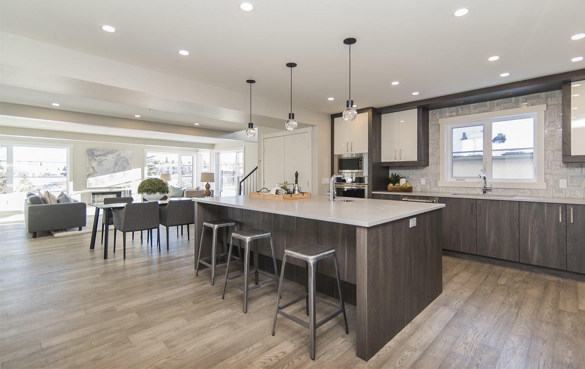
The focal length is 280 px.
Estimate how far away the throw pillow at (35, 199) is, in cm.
537.9
